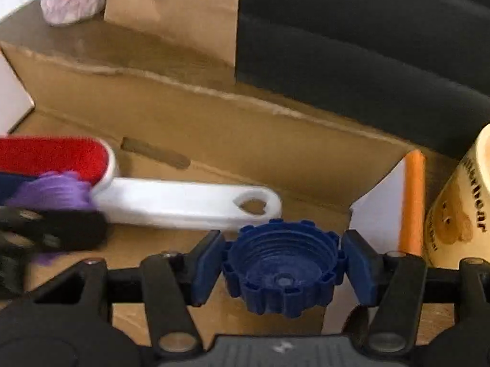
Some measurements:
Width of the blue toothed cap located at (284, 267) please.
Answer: Looks like 1.7 inches.
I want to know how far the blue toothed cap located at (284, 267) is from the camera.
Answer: Close to 5.0 inches.
